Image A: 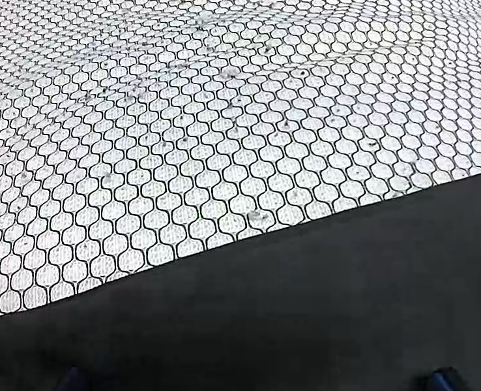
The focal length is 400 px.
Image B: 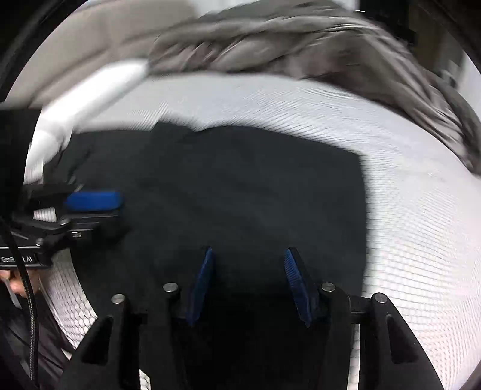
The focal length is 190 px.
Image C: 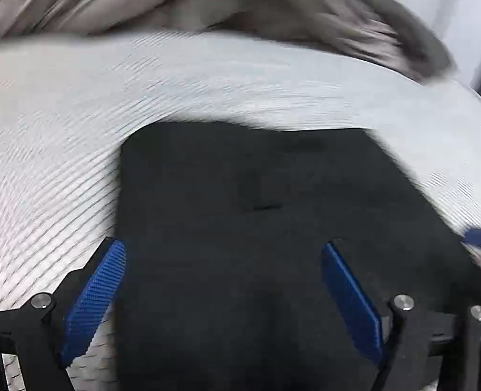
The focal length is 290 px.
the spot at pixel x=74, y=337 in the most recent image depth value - 6.4 centimeters
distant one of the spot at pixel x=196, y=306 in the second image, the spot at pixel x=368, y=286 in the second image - the spot at pixel x=368, y=286 in the second image
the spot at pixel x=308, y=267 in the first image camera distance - 13.1 centimeters
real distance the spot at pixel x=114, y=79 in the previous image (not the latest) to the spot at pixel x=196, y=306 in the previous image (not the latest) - 83.9 centimeters
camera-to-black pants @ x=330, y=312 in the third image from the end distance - 12.2 centimeters
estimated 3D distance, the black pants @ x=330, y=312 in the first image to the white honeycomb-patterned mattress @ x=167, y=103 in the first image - 11.7 centimeters
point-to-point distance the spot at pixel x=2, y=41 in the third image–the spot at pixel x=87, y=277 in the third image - 67.5 centimeters
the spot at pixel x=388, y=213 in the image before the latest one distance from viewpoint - 17.1 centimeters
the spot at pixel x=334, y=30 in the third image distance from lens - 59.4 centimeters
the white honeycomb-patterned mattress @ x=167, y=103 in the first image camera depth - 18.2 centimeters
